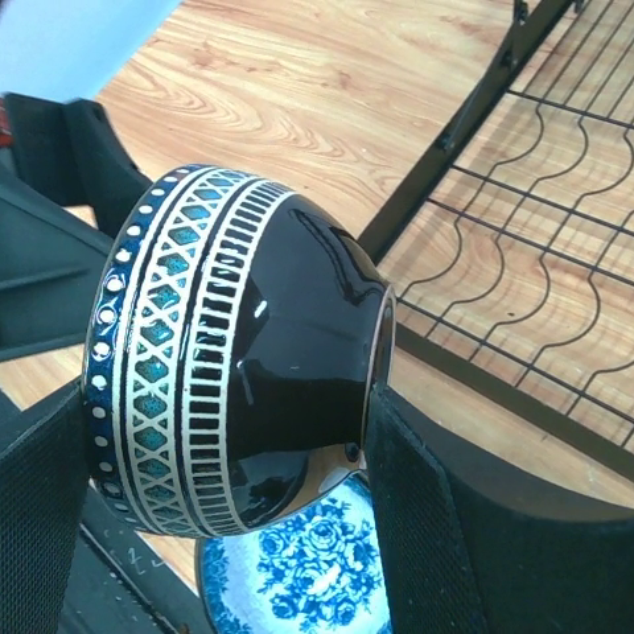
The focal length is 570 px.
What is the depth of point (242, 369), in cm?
11.7
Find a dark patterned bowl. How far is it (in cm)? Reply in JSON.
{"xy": [241, 330], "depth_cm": 11.7}
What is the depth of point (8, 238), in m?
0.183
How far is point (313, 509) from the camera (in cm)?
35.8
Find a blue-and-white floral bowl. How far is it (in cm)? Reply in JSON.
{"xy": [292, 575], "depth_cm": 35.3}
